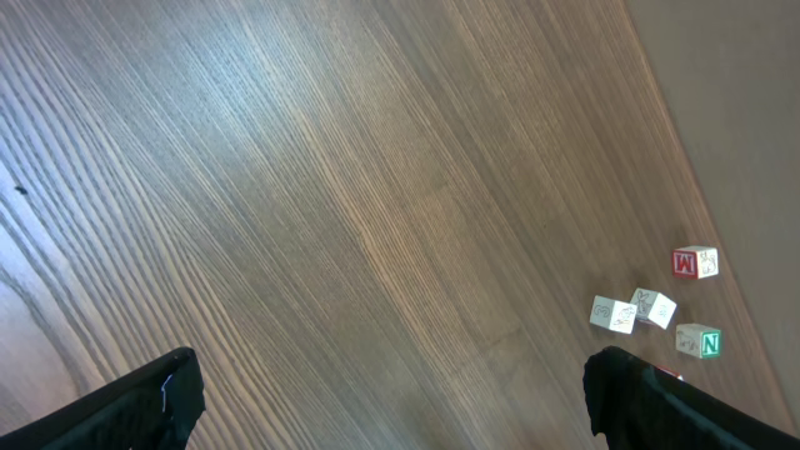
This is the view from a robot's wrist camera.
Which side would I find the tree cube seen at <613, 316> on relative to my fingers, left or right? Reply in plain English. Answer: Right.
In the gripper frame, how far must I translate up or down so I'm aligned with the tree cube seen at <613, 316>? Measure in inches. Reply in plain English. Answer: You'd move 7.5 inches down.
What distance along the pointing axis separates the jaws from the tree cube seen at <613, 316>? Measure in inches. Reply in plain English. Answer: 10.1 inches along the approach axis.
